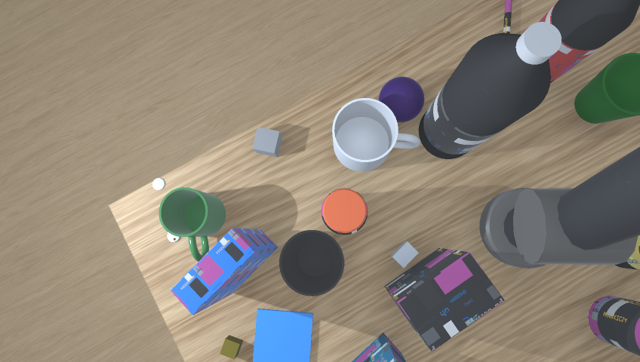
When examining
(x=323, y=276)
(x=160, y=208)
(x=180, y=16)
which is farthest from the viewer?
(x=180, y=16)

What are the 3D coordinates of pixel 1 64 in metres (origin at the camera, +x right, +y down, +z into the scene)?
(-1.038, -0.380, 1.389)

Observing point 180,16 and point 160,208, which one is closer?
point 160,208

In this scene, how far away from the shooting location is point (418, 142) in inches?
23.24

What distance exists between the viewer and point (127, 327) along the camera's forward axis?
1264 millimetres

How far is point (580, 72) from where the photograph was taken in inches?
25.87

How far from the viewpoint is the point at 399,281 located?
586mm

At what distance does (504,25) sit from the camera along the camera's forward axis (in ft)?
2.182

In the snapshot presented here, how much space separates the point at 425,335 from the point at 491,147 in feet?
1.045

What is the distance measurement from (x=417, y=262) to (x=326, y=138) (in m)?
0.233

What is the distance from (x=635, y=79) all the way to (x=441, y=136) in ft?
0.977

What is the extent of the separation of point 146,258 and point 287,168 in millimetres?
257

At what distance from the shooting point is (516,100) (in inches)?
15.77

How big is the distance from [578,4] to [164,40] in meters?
1.226

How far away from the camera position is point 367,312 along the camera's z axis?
2.059 ft

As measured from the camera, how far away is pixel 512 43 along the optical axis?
14.77 inches

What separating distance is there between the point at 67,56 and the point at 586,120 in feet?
4.785

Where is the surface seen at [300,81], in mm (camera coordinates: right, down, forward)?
(-60, -310, 1334)

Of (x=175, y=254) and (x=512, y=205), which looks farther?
(x=175, y=254)

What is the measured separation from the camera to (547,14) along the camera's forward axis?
0.531 meters

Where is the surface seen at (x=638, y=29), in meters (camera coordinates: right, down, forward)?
(0.494, -0.234, 0.661)

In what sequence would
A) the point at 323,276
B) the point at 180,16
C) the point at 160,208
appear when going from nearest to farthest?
the point at 160,208 → the point at 323,276 → the point at 180,16
